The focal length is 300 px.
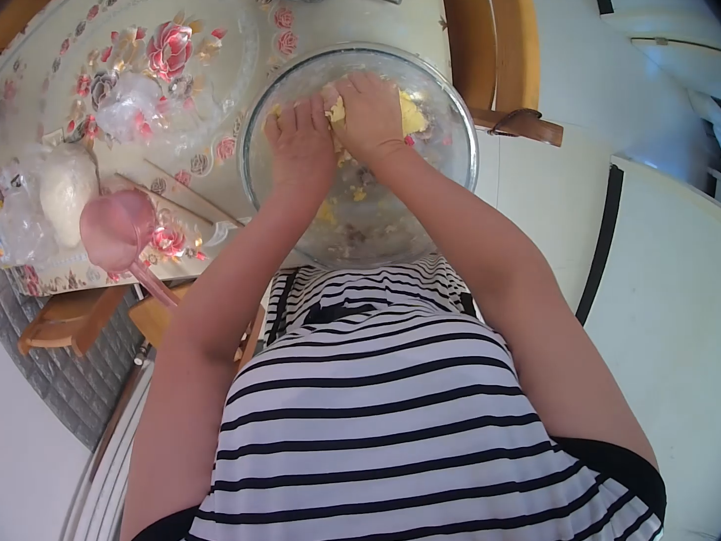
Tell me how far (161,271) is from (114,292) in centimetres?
16.9

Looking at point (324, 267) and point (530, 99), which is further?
point (324, 267)

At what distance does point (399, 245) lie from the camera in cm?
46.8

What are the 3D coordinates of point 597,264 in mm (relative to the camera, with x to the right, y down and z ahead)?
(1496, -51, 1471)

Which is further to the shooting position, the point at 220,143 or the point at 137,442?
the point at 220,143

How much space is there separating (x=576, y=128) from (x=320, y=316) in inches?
64.23

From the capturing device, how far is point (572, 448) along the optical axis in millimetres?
132

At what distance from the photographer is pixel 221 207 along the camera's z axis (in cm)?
47.7

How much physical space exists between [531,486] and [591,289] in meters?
2.02

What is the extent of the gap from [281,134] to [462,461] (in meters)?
0.38

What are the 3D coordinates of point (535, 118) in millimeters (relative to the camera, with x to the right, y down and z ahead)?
(219, -186, 294)

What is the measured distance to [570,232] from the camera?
1.42 metres

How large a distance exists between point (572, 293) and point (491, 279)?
1864 mm

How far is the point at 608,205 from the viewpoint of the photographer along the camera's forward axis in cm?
128.9

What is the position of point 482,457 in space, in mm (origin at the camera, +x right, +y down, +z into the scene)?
(71, 103, 136)

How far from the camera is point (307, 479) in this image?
0.445ft

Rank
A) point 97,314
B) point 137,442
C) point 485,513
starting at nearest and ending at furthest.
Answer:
point 485,513
point 137,442
point 97,314

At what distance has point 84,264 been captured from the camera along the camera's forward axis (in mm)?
500

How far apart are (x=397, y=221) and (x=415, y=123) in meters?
0.16

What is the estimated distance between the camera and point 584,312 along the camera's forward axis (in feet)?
5.39

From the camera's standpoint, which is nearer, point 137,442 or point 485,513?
point 485,513

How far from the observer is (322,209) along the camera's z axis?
47.4 centimetres

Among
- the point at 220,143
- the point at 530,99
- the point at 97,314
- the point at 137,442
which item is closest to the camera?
the point at 137,442
